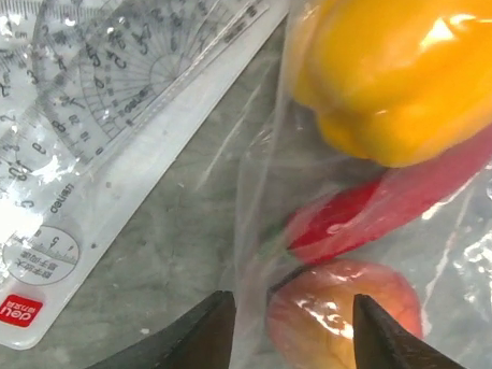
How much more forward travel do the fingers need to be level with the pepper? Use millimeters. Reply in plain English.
44mm forward.

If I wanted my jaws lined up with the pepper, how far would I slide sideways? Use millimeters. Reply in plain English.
For the pepper: 35mm right.

